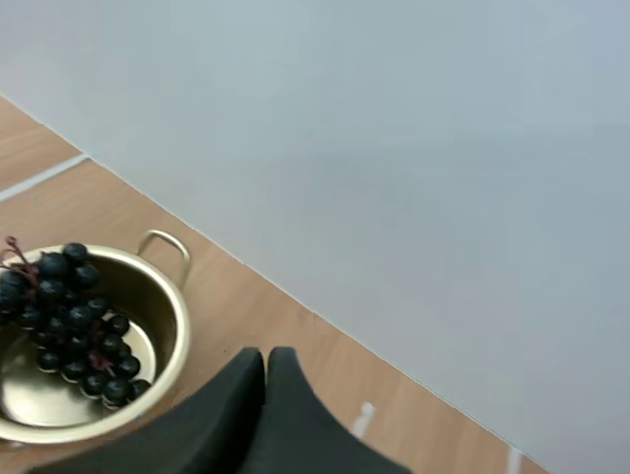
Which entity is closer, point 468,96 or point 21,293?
point 468,96

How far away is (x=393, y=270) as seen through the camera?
403 millimetres

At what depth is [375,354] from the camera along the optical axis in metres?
0.477

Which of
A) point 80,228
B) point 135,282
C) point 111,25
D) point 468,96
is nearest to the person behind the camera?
point 468,96

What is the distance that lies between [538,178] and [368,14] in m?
0.164

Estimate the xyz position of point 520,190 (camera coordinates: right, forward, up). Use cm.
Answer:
(15.0, 30.8, 3.4)

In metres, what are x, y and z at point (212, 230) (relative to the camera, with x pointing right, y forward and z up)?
(-0.121, 0.500, 0.007)

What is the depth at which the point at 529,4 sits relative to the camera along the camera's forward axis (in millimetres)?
251

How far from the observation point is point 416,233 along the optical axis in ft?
1.211

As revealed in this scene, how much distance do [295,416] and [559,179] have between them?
0.287 meters

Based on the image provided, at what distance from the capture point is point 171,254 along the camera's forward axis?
47.7 centimetres

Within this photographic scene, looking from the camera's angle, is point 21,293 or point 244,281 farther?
point 244,281

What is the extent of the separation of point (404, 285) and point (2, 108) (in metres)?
0.544

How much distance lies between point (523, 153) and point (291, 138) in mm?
187

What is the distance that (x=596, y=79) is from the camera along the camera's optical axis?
25.4cm

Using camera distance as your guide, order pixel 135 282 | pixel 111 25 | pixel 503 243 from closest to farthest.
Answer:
pixel 503 243, pixel 135 282, pixel 111 25

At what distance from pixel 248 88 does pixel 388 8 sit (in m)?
0.139

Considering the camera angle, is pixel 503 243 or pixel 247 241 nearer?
pixel 503 243

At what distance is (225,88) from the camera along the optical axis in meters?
0.384

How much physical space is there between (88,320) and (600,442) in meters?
0.474

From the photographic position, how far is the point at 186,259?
470mm

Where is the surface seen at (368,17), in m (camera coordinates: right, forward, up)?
(0.037, 0.296, 0.151)

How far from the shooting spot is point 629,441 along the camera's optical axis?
37.8 cm
